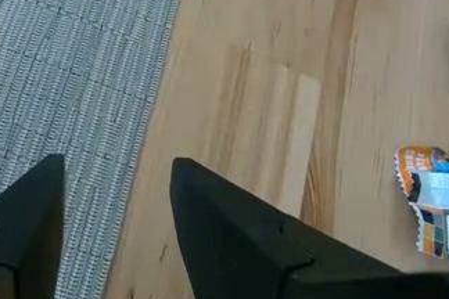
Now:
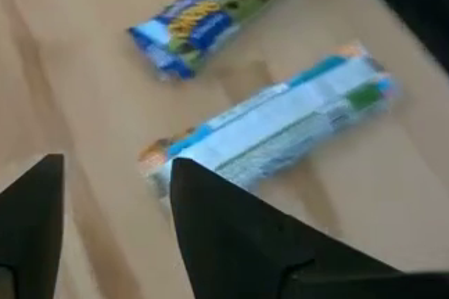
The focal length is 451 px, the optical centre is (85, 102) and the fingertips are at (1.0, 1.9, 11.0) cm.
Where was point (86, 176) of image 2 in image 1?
[339, 130]
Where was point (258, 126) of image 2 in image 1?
out of view
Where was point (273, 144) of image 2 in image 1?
out of view
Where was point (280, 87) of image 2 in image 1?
out of view
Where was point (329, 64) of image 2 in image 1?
out of view
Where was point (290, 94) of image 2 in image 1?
out of view
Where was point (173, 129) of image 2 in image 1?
out of view
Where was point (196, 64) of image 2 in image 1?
out of view
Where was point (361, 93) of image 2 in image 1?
out of view
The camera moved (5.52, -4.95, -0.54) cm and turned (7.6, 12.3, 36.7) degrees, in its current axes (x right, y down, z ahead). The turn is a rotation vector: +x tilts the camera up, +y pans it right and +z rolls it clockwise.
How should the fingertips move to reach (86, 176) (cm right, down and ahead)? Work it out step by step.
Same point in image 1: (339, 130)
Lens distortion: small
With the camera's turn undone = (339, 130) rotated by (-7.6, -12.3, -36.7) degrees = (216, 66)
Shift in x = 216 - 86 = 130 px
Pixels from centre = 216 - 85 = 131 px
Depth = (focal length × move right - pixels from centre × move ahead) / shift = (451 × 5.52 - 131 × (-0.54)) / 130 = (2489.52 - (-70.74)) / 130 = 2560.26 / 130 = 19.7 cm
Right of the camera = (x - centre x) × depth / focal length = (86 - 85) × 19.7 / 451 = 0.0 cm
Down from the camera = (y - centre y) × depth / focal length = (176 - 102) × 19.7 / 451 = 3.2 cm
From the fingertips = (right, down, depth) - fingertips = (0.0, 3.2, 19.7) - (1.0, 1.9, 11.0) = (-1.0, 1.3, 8.7) cm
If I closed now, would that point be between the fingertips? no
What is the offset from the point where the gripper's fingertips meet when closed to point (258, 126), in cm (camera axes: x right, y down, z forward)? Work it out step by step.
Same point in image 1: out of view, so can't triangulate
Estimated depth ≈ 19.9 cm
Right of the camera = (x - centre x) × depth / focal length = (258 - 85) × 19.9 / 451 = 7.6 cm
Down from the camera = (y - centre y) × depth / focal length = (126 - 102) × 19.9 / 451 = 1.1 cm
From the fingertips = (right, down, depth) - fingertips = (7.6, 1.1, 19.9) - (1.0, 1.9, 11.0) = (6.6, -0.8, 8.9) cm
If I closed now, would that point be between the fingertips? no
